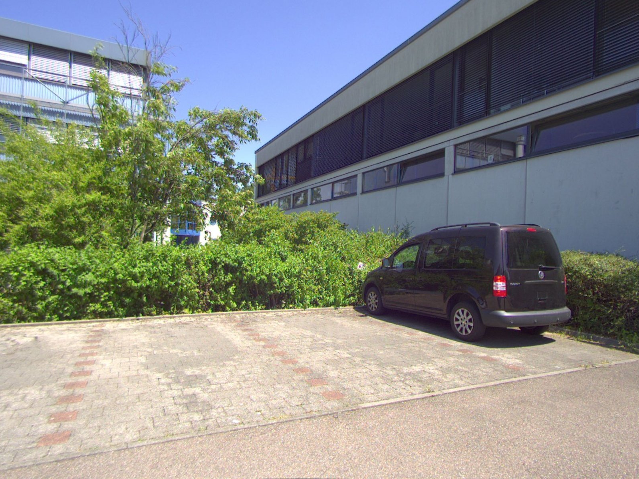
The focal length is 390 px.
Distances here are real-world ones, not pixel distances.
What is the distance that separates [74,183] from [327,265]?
5860 mm

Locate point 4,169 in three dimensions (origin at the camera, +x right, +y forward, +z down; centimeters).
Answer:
(-620, 753, -133)

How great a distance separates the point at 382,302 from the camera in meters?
8.53

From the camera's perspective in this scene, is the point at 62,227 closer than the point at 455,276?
No

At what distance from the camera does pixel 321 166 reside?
22.5m

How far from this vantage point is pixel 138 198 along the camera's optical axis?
34.0ft

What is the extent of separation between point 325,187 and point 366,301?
621 inches

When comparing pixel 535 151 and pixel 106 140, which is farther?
pixel 535 151

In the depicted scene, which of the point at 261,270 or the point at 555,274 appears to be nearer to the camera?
the point at 555,274

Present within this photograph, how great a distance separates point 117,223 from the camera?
8466mm

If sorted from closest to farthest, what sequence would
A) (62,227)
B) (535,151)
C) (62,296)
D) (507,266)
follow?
(507,266), (62,296), (62,227), (535,151)

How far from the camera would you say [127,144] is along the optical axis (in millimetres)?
7924

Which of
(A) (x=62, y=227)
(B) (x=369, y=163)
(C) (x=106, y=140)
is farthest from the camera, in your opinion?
(B) (x=369, y=163)

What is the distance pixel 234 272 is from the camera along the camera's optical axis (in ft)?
27.8

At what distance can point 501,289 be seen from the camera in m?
6.04

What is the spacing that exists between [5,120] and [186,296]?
5.01 metres

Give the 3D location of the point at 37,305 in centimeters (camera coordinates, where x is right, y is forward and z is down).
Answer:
(-513, 695, 115)

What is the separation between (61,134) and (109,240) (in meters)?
2.52

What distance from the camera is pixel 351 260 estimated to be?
10.1m

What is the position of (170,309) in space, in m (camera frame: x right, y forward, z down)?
(-3.12, 8.13, 1.41)

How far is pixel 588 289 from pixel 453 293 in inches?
101

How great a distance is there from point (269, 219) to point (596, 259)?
1695 centimetres

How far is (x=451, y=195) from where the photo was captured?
1330 cm
